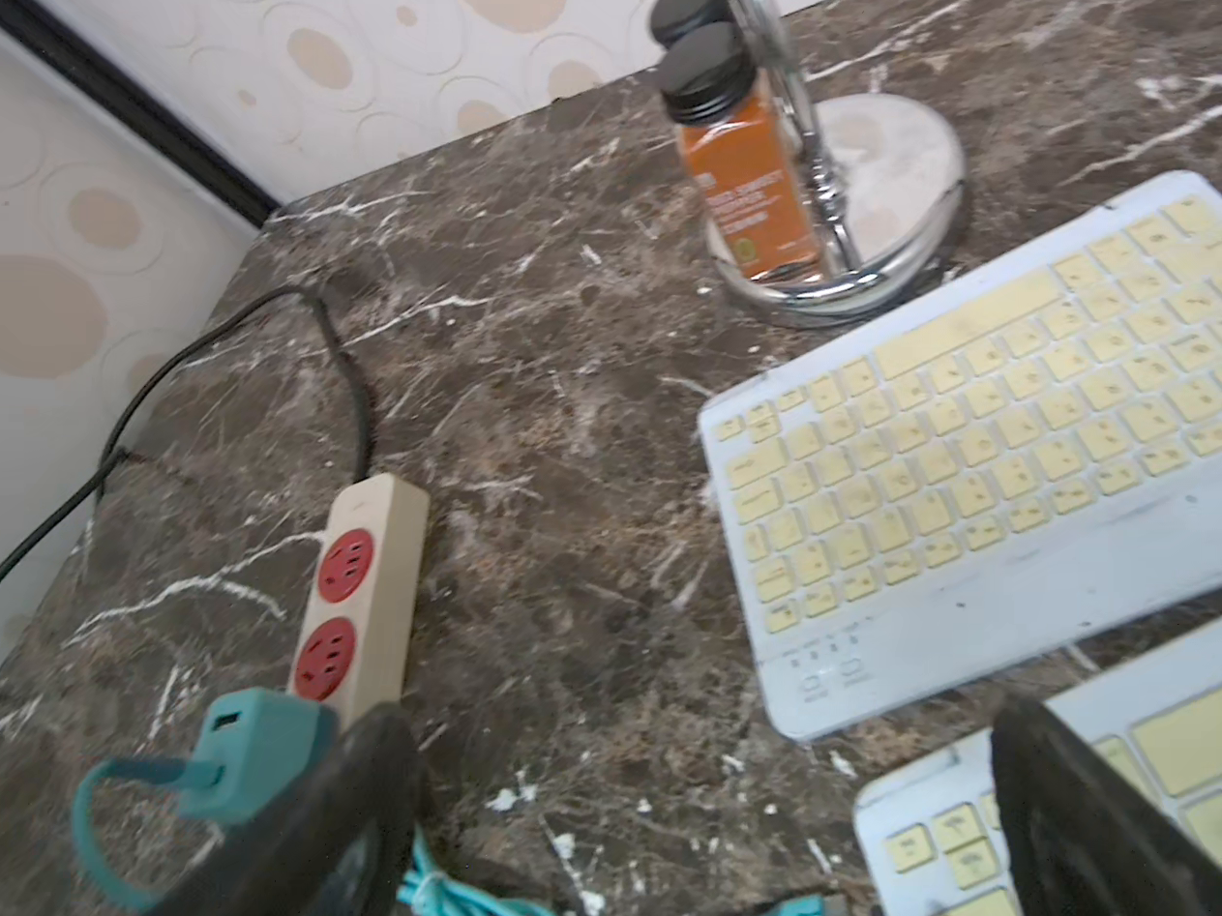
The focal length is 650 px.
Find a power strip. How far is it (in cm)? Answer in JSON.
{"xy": [360, 603], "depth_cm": 32.8}
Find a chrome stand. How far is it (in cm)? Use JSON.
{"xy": [882, 167], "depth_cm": 33.9}
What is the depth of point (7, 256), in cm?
57.0
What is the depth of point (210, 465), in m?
0.51
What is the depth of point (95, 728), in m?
0.41
